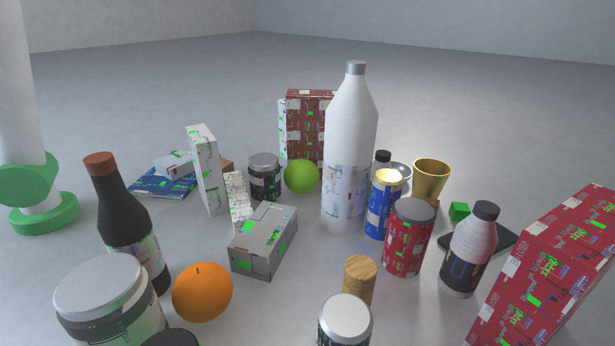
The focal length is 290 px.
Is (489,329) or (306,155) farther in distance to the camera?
(306,155)

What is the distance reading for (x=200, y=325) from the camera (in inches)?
15.99

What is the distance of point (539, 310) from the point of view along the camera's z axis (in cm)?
28.0

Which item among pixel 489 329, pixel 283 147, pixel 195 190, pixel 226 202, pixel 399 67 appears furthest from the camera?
pixel 399 67

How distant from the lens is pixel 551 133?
39.44 inches

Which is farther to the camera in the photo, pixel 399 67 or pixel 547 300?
pixel 399 67

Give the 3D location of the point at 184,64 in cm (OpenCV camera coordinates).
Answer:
(-81.3, -71.4, 191.7)

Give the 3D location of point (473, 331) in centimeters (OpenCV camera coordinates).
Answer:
(20.3, 19.4, 35.6)

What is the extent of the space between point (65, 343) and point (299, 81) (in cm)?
142.4

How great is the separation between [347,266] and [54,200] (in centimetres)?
58.2

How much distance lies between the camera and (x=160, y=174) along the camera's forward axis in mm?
726

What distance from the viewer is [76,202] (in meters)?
0.599

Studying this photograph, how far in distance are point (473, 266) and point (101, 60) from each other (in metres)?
2.473

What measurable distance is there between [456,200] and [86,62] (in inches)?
92.77

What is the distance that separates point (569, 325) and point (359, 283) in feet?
1.041

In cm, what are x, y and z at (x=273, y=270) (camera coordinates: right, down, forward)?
(-5.5, 15.9, 47.2)

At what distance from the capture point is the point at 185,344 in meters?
0.276

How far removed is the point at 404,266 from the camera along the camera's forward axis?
0.460 metres

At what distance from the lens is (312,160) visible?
2.305ft

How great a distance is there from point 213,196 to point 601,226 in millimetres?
559

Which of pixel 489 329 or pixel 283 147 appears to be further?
pixel 283 147

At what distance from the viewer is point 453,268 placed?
43.0 cm

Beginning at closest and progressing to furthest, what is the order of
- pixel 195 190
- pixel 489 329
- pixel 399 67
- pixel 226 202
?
pixel 489 329, pixel 226 202, pixel 195 190, pixel 399 67
